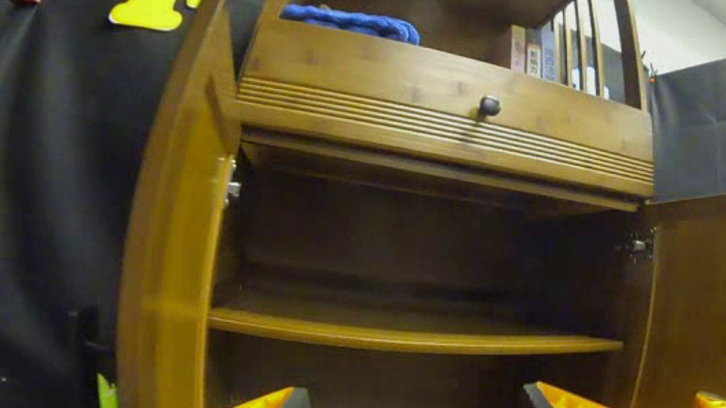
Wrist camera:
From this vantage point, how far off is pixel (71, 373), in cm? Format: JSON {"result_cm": 71.8}
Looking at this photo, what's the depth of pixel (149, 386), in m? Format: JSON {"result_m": 0.167}
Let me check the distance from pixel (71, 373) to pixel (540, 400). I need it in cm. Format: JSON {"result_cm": 96.7}
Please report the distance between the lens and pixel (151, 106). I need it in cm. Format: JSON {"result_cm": 81.4}
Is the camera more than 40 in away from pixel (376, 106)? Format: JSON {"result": false}
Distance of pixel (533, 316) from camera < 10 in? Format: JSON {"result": false}
